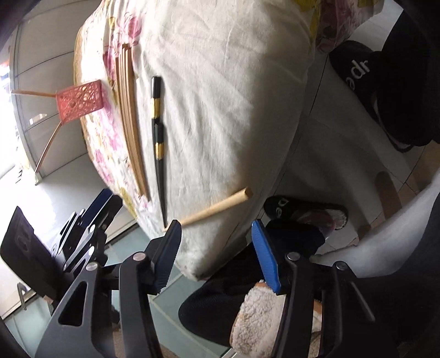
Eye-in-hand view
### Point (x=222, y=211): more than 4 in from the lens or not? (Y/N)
Y

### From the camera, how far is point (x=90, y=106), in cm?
24.8

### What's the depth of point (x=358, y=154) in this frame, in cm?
27.1

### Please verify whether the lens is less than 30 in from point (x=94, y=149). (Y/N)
Y

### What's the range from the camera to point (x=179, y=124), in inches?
4.8

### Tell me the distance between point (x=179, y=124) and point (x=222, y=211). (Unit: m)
0.076

